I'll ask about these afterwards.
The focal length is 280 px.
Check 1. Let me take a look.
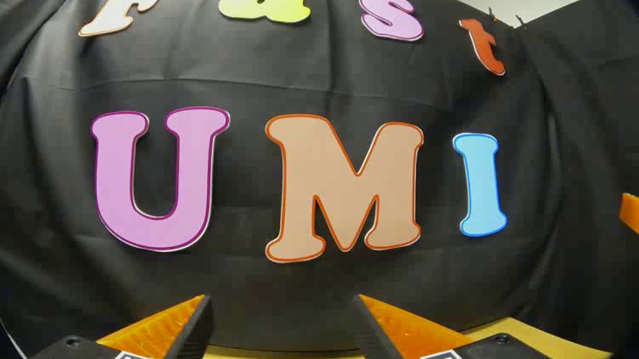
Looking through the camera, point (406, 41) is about 585 mm away.
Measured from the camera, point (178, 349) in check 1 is 77 mm away.
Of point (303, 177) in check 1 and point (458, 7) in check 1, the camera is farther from point (458, 7) in check 1.
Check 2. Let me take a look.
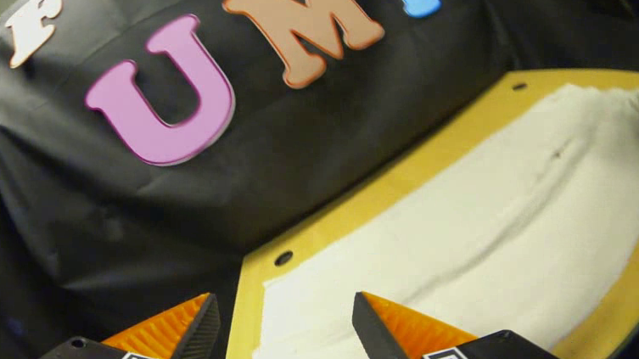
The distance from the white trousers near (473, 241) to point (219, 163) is 537 mm.
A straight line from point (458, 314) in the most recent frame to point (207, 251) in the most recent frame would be 639 mm long.
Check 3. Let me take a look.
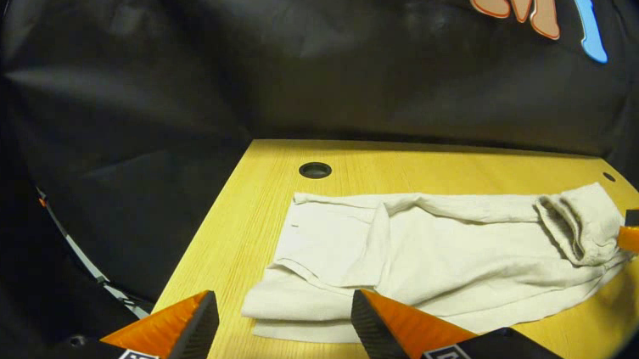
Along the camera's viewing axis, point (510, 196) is 378 mm out.
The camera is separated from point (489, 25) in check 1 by 632 mm.
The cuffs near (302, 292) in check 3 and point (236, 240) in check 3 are 114 mm apart.
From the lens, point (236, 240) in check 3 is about 292 mm away.
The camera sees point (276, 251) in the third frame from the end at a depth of 515 mm.
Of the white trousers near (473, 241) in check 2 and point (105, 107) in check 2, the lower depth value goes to the white trousers near (473, 241) in check 2.
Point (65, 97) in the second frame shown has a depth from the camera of 399 mm.
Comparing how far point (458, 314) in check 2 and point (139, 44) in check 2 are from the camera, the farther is point (139, 44) in check 2.
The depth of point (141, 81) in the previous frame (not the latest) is 469 mm.
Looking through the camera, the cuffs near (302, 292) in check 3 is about 220 mm away.
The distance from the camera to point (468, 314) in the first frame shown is 623 mm.
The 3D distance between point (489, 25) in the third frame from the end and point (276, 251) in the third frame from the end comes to 1003 mm.
